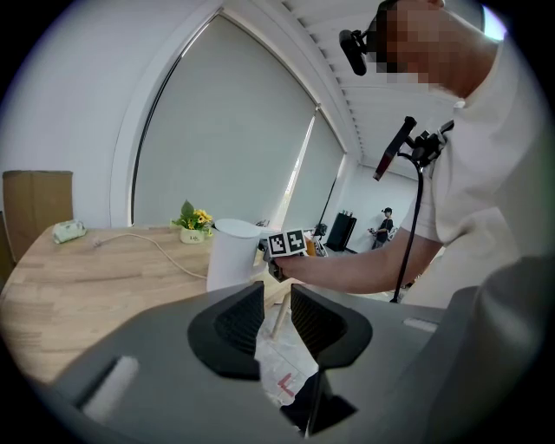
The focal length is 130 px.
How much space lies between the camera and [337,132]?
6.952ft

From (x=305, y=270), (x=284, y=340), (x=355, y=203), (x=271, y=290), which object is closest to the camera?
(x=305, y=270)

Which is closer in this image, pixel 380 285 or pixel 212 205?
pixel 380 285

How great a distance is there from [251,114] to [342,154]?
267.5 centimetres

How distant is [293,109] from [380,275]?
185.6cm

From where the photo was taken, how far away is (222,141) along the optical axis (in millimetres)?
983

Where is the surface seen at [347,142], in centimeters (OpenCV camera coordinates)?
(153.8, -172.4, 241.7)

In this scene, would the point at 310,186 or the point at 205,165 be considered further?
the point at 310,186

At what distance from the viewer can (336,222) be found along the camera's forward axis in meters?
3.489

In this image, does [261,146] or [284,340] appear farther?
[261,146]

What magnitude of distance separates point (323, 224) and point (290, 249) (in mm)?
3165

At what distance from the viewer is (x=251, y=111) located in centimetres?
101.5

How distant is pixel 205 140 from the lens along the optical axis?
886 millimetres

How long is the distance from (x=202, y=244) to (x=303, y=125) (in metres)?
1.871

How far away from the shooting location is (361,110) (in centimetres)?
159.2

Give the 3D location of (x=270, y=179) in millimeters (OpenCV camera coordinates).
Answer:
(-87, -506, 1562)

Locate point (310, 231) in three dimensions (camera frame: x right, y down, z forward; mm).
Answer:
(719, 241, 2806)

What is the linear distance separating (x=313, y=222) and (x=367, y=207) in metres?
1.761

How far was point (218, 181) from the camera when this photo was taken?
3.687 ft

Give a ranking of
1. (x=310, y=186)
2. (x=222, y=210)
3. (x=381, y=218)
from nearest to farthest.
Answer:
(x=222, y=210), (x=310, y=186), (x=381, y=218)

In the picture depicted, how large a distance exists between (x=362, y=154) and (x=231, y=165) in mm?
3775

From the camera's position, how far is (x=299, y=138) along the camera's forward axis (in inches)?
63.33

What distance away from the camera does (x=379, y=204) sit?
3.064m
